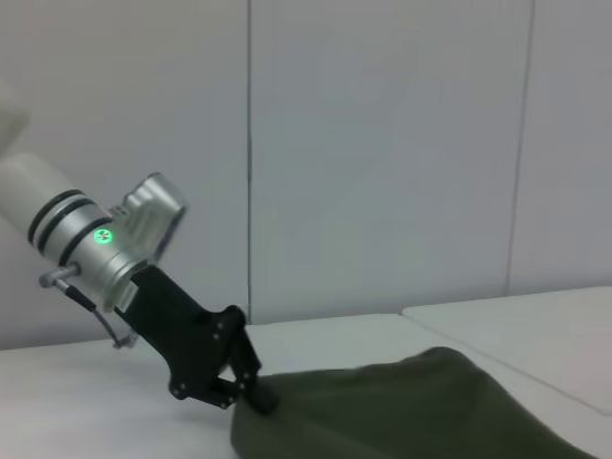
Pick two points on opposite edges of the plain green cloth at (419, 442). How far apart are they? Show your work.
Actual size ≈ 24.1 cm
Edges: (232, 442), (565, 442)
Size in the image = 565 − 232 = 333 px
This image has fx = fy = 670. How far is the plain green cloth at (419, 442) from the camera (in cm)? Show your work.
Depth = focal length × actual size / size in the image = 670 × 24.1 / 333 = 48.5 cm
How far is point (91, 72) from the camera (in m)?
0.72
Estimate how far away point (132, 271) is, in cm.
51.5
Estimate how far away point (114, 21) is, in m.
0.72
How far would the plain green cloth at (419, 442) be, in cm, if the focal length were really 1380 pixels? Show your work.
Depth = focal length × actual size / size in the image = 1380 × 24.1 / 333 = 99.9 cm
